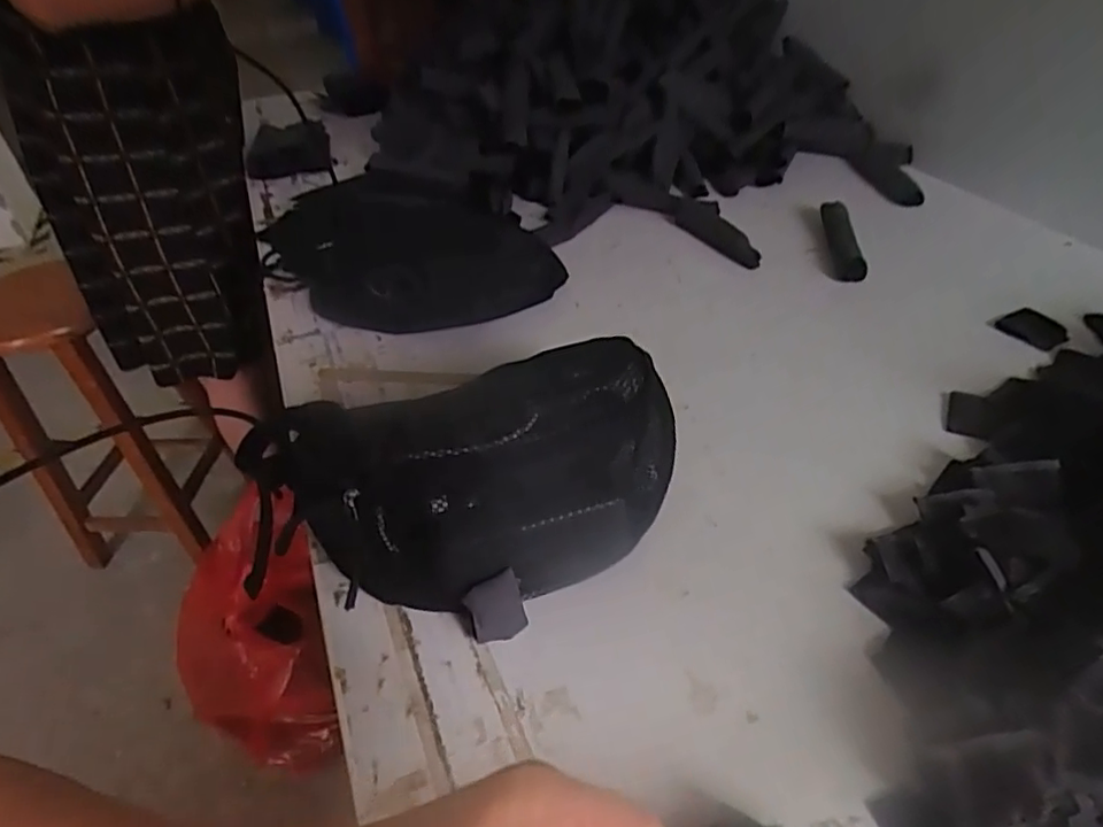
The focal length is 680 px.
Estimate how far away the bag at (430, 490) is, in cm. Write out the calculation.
Opposite edges: (274, 551), (673, 462)
Physical size ~ 27.9 cm
Size in the image = sqrt((673 - 274)**2 + (551 - 462)**2) = 409 px
Depth = focal length * physical size / size in the image = 680 * 27.9 / 409 = 46.4 cm
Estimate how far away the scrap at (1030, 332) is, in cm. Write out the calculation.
Opposite edges: (1004, 315), (1065, 343)
Physical size ~ 6.3 cm
Size in the image = sqrt((1065 - 1004)**2 + (343 - 315)**2) = 67 px
Depth = focal length * physical size / size in the image = 680 * 6.3 / 67 = 63.9 cm
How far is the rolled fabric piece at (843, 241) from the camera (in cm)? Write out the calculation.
Opposite edges: (836, 201), (851, 282)
Physical size ~ 9.3 cm
Size in the image = sqrt((851 - 836)**2 + (282 - 201)**2) = 82 px
Depth = focal length * physical size / size in the image = 680 * 9.3 / 82 = 77.1 cm
